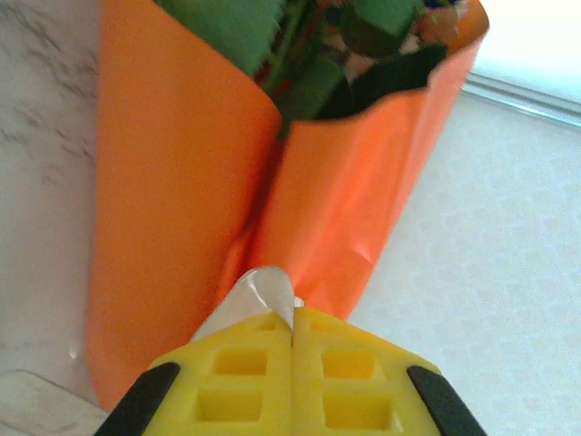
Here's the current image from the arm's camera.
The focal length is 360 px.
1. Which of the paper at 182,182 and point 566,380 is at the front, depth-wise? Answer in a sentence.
The paper at 182,182 is closer.
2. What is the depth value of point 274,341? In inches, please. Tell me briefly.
Approximately 2.9 inches.
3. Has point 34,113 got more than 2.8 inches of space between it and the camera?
yep
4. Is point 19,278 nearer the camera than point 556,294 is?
yep
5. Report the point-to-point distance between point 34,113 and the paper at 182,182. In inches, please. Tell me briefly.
Approximately 1.9 inches.
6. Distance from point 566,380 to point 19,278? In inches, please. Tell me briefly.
Roughly 31.1 inches.
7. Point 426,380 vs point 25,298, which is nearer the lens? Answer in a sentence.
Pretty sure it's point 426,380.
